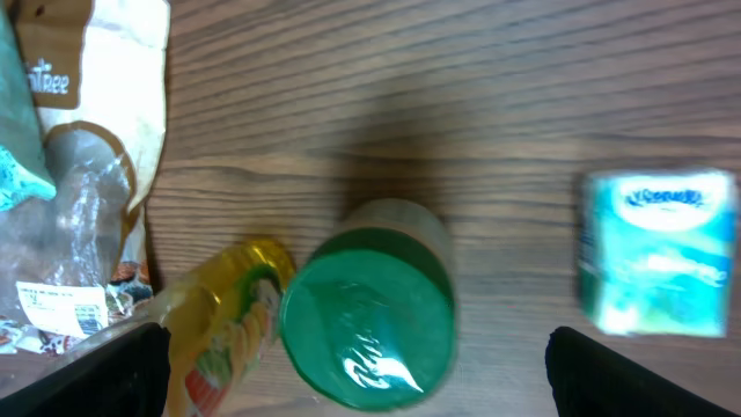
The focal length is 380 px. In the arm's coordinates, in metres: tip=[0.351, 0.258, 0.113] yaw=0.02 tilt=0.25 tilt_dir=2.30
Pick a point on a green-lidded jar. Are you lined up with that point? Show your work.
Green-lidded jar: pixel (368, 302)
Spot straight below the gripper: (381, 292)
Gap right in the image ≈ -0.005 m
Gap up in the image ≈ -0.004 m
Image right, in the arm's axes = (cos(yaw), sin(yaw)) = (cos(0.02), sin(0.02)) = (1.000, 0.020)
Image up, in the arm's axes = (-sin(yaw), cos(yaw)) = (-0.020, 1.000)
Move = gap right * image right + gap up * image up = -0.005 * (1.000, 0.020) + (-0.004) * (-0.020, 1.000) = (-0.005, -0.004) m
Goal = tip + move = (0.351, 0.258) + (-0.005, -0.004) = (0.346, 0.254) m
Distance to move = sqrt((-0.005)^2 + (-0.004)^2) = 0.006 m
Lined up (within 0.02 m)? 0.006 < 0.02, so yes
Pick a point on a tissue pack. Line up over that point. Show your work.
Tissue pack: pixel (660, 213)
Spot straight below the gripper: (381, 292)
Gap right in the image ≈ 0.111 m
Gap up in the image ≈ 0.017 m
Image right, in the arm's axes = (cos(yaw), sin(yaw)) = (cos(0.02), sin(0.02)) = (1.000, 0.020)
Image up, in the arm's axes = (-sin(yaw), cos(yaw)) = (-0.020, 1.000)
Move = gap right * image right + gap up * image up = 0.111 * (1.000, 0.020) + 0.017 * (-0.020, 1.000) = (0.111, 0.019) m
Goal = tip + move = (0.351, 0.258) + (0.111, 0.019) = (0.462, 0.277) m
Distance to move = sqrt(0.111^2 + 0.019^2) = 0.113 m
Lined up to begin with (within 0.02 m)? 0.113 >= 0.02, so no
